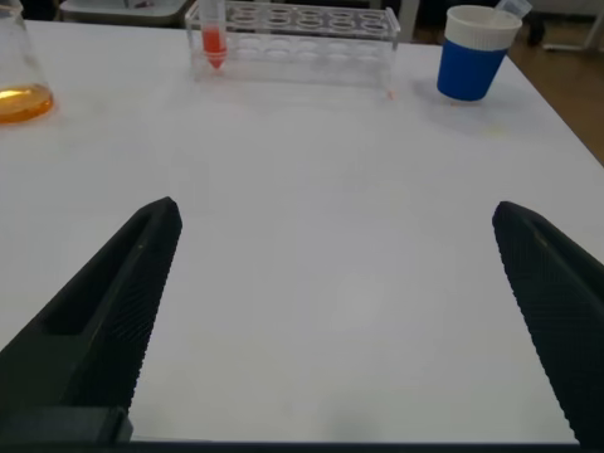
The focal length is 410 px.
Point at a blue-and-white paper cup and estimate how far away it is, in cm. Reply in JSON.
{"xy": [481, 30], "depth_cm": 41.9}
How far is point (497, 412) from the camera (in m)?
0.23
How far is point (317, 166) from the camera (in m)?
0.38
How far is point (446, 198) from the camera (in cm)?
36.0
